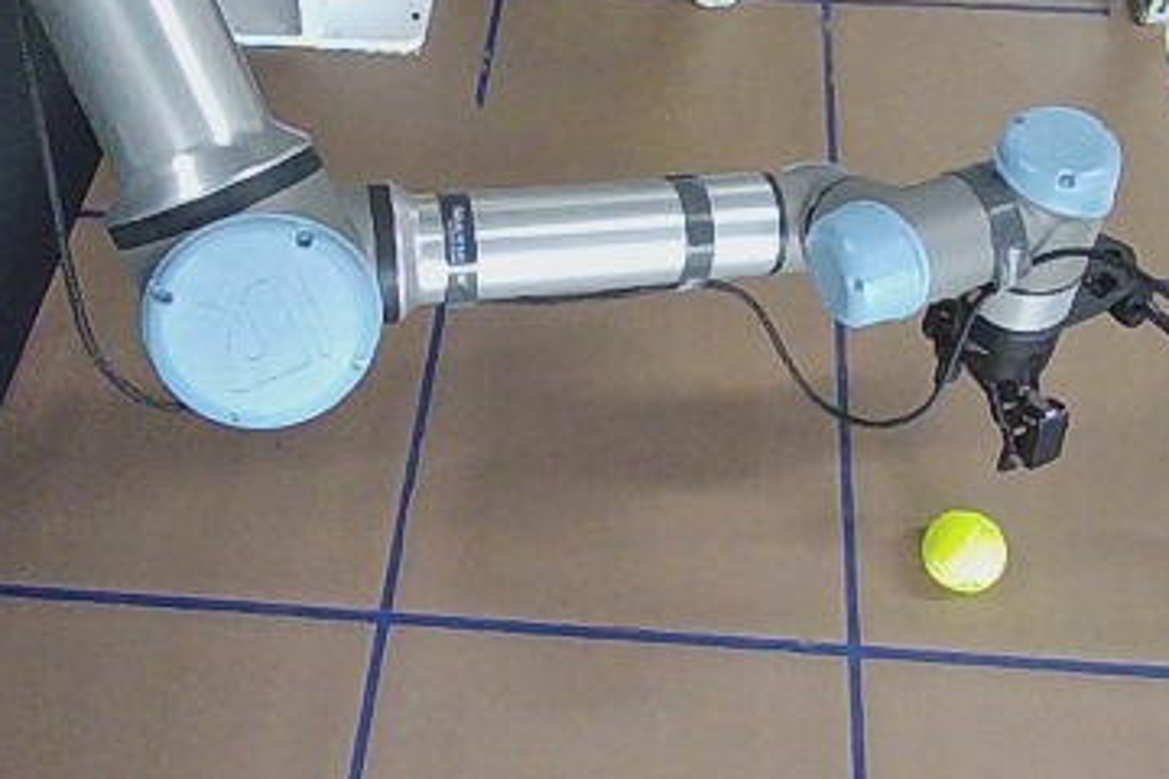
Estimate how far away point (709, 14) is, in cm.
144.5
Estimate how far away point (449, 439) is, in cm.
112.1
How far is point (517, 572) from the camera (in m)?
1.048
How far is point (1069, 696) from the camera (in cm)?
98.5
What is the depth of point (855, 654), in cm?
100.6
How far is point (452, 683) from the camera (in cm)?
99.5
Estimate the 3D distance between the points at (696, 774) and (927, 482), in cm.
33.8
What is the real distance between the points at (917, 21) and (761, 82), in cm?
22.0
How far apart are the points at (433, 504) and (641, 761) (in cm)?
28.9
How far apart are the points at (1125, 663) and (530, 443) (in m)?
0.545
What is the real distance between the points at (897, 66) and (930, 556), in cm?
61.8
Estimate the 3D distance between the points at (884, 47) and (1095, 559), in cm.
65.0
